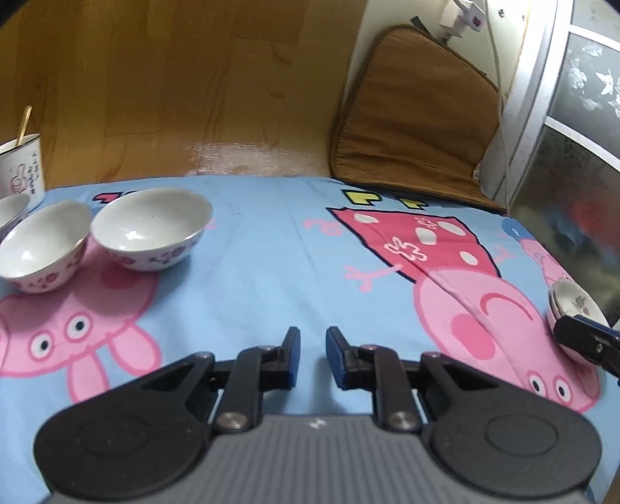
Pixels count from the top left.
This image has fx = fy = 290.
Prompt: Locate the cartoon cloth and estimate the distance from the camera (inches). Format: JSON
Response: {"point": [252, 279], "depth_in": 8.1}

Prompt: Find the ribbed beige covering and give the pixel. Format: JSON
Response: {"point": null}

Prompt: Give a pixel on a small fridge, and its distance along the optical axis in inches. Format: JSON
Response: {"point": null, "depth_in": null}

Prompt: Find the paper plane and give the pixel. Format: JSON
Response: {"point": null}

